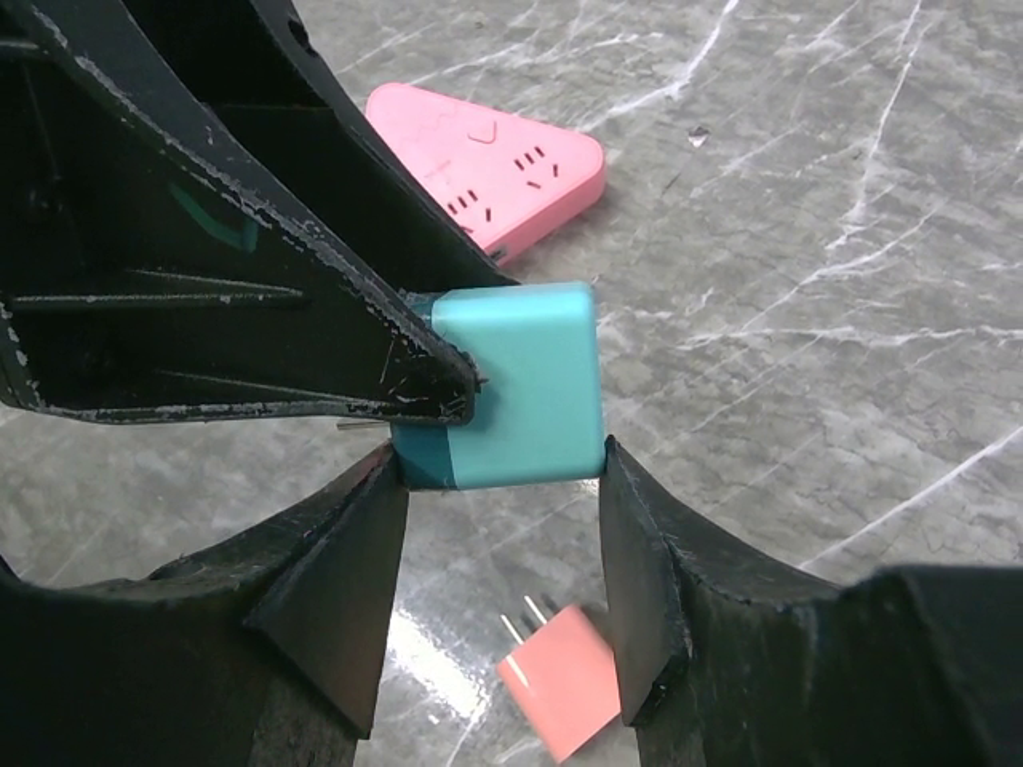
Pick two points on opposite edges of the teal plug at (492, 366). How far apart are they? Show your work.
True size ≈ 4.2 cm
Endpoints: (487, 287), (501, 485)
Size in pixels = √((501 - 487)² + (485 - 287)²) = 198 px
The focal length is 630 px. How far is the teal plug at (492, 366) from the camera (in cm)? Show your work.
Distance from the camera = focal length × true size / size in pixels = 630 × 4.2 / 198 = 13.4 cm
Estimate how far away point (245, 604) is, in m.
0.065
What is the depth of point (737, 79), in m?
0.360
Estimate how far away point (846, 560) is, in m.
0.259
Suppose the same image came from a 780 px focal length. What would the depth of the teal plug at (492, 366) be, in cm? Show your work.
Distance from the camera = focal length × true size / size in pixels = 780 × 4.2 / 198 = 16.5 cm
